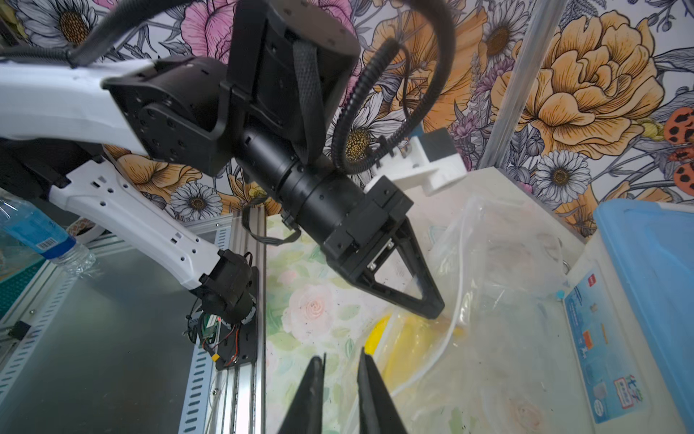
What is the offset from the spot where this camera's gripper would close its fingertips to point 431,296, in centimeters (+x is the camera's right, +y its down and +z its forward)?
(7.4, 0.2, 10.4)

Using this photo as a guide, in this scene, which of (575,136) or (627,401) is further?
(575,136)

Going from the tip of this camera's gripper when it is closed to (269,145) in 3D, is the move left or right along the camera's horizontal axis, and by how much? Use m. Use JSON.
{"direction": "left", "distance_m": 0.055}

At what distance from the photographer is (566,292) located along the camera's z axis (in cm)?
43.9

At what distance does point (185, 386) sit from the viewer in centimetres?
41.2

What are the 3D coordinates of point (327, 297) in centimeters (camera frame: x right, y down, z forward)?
(-2.8, 13.5, 49.8)

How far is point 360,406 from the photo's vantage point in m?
0.074

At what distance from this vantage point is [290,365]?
0.419 meters

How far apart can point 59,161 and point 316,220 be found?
0.319 m

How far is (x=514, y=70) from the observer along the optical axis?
0.614m

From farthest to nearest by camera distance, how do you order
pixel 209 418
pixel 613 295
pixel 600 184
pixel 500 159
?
1. pixel 500 159
2. pixel 600 184
3. pixel 209 418
4. pixel 613 295

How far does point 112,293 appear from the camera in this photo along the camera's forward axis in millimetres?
545

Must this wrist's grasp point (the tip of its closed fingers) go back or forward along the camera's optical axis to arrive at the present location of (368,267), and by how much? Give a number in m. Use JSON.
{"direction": "forward", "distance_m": 0.093}

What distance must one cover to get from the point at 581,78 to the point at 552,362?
54.5 centimetres

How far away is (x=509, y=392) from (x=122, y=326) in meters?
0.715

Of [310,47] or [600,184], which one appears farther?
[600,184]

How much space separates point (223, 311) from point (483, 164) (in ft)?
2.719

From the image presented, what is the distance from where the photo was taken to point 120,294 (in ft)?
1.782

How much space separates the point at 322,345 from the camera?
0.436 meters

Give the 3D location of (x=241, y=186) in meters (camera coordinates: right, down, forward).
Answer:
(-0.267, -0.102, 0.657)

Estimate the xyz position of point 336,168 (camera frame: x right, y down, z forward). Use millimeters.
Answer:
(-3, -42, 188)

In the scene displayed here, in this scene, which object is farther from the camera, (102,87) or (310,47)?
(102,87)

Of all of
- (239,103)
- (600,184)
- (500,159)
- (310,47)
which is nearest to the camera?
(310,47)

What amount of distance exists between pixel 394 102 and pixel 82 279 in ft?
2.811

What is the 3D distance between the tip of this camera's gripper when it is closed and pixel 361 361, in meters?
0.008

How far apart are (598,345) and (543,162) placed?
473 millimetres

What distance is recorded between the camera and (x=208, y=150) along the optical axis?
0.579ft
